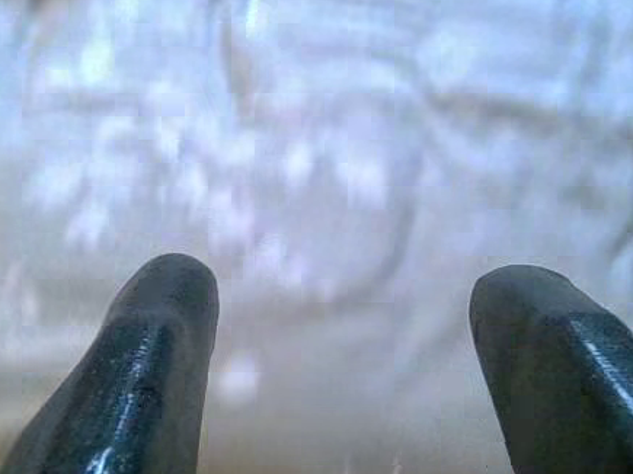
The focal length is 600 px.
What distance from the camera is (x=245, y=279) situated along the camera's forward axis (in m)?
0.347

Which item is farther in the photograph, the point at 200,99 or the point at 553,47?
the point at 553,47

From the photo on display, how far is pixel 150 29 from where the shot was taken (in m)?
0.445

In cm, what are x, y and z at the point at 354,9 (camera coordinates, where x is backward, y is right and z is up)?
(-47.3, 2.9, 18.0)

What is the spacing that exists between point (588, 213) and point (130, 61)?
0.333 metres

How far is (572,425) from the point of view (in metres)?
0.071

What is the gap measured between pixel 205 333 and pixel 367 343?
9.64 inches

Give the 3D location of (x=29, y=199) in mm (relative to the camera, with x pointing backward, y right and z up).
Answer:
(-364, -179, 23)

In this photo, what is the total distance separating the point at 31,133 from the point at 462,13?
1.104ft

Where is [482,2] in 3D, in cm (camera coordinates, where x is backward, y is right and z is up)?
(-49.0, 13.5, 19.2)

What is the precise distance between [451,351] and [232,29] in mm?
288

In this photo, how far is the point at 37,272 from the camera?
13.43 inches

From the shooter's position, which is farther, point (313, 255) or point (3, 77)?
point (3, 77)

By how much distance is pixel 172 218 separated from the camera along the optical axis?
0.365 m

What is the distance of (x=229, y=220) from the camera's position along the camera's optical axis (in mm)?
367

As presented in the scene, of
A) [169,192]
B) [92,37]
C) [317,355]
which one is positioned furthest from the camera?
[92,37]

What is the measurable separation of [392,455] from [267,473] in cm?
6.6

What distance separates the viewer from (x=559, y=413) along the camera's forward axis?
0.244ft

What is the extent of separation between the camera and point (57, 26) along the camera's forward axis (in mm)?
439

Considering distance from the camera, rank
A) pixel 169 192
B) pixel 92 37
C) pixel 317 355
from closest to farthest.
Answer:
pixel 317 355
pixel 169 192
pixel 92 37

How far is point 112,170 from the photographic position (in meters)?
0.380

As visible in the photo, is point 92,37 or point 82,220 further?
point 92,37

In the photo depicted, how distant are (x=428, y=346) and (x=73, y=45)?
0.329 metres
